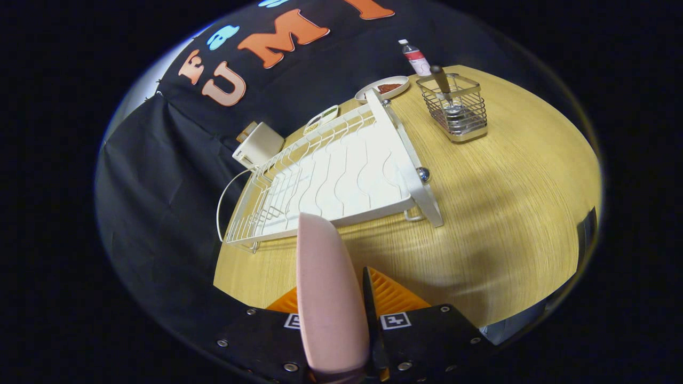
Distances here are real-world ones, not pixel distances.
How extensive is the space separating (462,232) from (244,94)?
1014 millimetres

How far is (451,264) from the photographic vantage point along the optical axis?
13.8 cm

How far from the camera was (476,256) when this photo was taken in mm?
125

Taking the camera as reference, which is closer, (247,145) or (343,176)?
(343,176)

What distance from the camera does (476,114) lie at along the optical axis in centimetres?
15.5

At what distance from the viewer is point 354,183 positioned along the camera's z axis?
292 mm

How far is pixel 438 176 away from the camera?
0.199 metres

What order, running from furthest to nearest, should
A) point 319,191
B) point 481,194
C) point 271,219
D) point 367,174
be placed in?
point 271,219, point 319,191, point 367,174, point 481,194

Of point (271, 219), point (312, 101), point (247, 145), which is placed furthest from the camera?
point (312, 101)

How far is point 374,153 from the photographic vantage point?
30.0 cm

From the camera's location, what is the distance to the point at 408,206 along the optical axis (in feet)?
0.452

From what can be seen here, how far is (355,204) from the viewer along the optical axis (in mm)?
265

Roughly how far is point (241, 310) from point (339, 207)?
230 mm

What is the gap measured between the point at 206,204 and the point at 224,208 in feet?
0.440

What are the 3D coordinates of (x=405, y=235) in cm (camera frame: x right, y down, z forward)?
(6.6, 4.7, 18.5)

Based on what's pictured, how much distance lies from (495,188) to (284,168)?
0.492 metres

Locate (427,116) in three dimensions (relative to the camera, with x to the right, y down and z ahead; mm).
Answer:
(159, -186, 283)

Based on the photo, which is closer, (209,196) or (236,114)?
(236,114)

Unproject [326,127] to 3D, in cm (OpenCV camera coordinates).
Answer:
(-4.0, -16.5, 32.3)

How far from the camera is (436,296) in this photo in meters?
0.129

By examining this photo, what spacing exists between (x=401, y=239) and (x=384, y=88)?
55.3 centimetres

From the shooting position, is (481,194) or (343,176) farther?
(343,176)

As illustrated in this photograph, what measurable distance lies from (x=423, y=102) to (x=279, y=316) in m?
0.468
